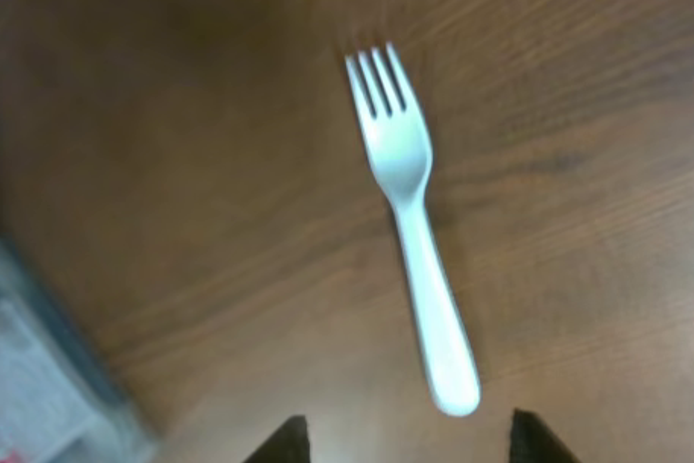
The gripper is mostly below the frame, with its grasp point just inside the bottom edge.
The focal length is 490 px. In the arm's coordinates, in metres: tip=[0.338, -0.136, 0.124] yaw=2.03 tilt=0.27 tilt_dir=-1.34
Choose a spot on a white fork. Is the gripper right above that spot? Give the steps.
White fork: pixel (389, 111)
Spot straight below the gripper: (477, 239)
Error right in the picture ≈ -0.038 m
Error up in the picture ≈ 0.051 m
Picture right, in the arm's axes = (cos(yaw), sin(yaw)) = (cos(2.03), sin(2.03)) = (-0.443, 0.896)
Picture up, in the arm's axes = (-sin(yaw), cos(yaw)) = (-0.896, -0.443)
Move = error right × picture right + error up × picture up = -0.038 × (-0.443, 0.896) + 0.051 × (-0.896, -0.443) = (-0.029, -0.057) m
Target = tip + move = (0.338, -0.136) + (-0.029, -0.057) = (0.309, -0.193) m
Distance to move = √((-0.029)² + (-0.057)²) = 0.064 m
Lined up (within 0.02 m)? 0.064 ≥ 0.02, so no
